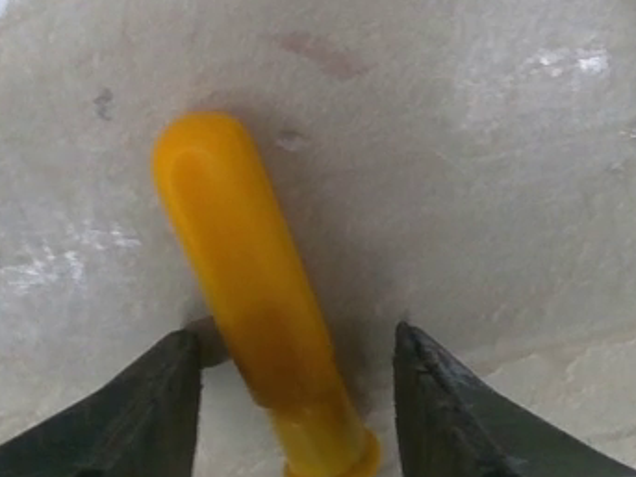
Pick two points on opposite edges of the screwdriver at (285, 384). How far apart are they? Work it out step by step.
Real span ≈ 1.5 cm
Endpoints: (253, 398), (334, 364)
Span in the image = √((334 - 253)² + (398 - 364)²) = 88 px
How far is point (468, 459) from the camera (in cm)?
8.5
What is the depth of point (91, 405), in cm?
10.1
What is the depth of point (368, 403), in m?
0.16
